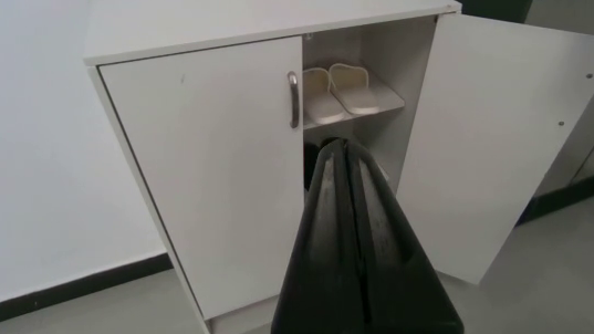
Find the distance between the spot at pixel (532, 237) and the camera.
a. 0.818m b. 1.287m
b. 1.287m
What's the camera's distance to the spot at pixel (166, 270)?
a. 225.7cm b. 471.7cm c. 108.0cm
c. 108.0cm
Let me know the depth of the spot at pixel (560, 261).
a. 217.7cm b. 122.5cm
b. 122.5cm
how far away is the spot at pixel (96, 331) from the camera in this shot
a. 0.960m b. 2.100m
a. 0.960m
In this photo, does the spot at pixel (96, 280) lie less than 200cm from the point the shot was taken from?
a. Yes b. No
a. Yes
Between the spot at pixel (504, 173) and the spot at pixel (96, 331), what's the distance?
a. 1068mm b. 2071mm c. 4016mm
a. 1068mm
